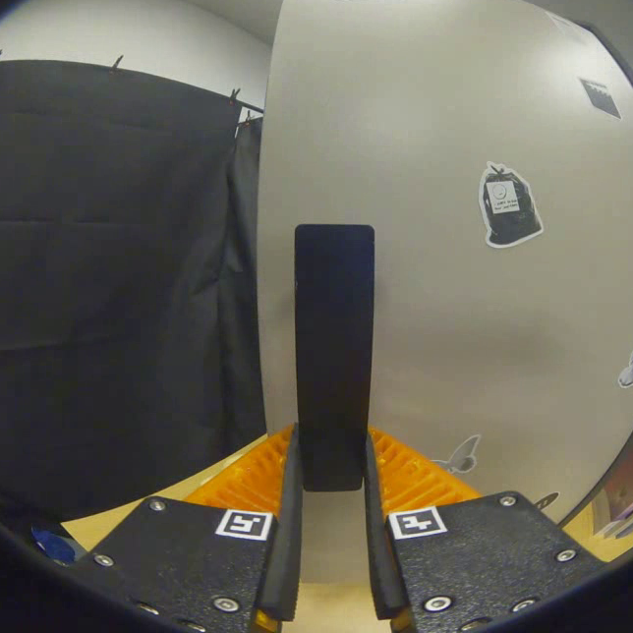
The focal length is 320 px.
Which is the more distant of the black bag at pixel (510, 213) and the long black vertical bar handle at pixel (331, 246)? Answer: black bag
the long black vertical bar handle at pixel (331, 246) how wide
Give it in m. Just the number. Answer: 0.028
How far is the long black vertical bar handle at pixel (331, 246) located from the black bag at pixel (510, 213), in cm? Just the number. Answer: 10.3
